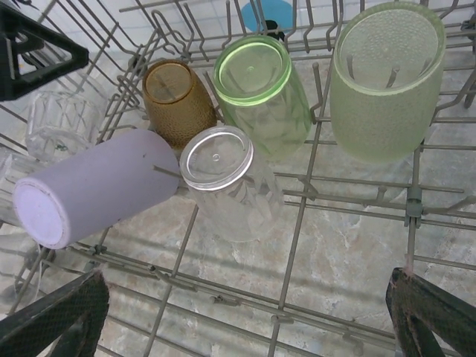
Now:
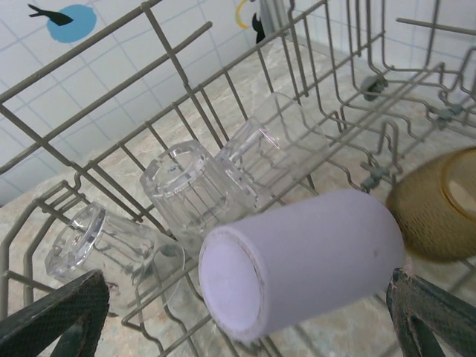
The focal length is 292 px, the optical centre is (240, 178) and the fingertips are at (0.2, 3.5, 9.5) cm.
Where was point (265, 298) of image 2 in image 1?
[65, 223]
